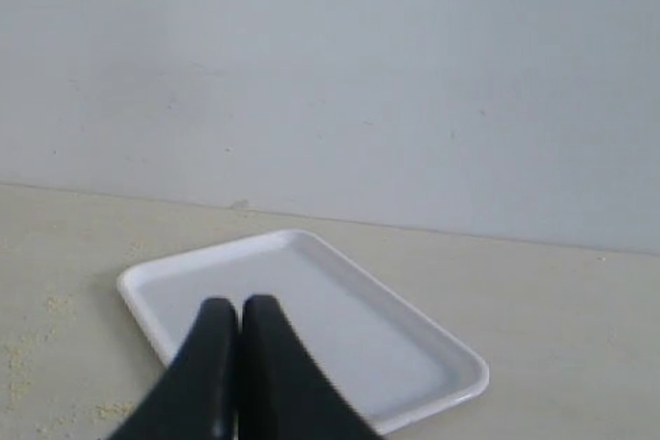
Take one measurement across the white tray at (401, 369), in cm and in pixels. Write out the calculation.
True size ~ 29.4 cm
Edges: (136, 265), (487, 379)
Size in pixels = sqrt((487 - 136)**2 + (379 - 265)**2) = 369 px
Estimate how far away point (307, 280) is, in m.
0.59
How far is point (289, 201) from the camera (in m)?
0.71
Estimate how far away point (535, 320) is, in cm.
53.7
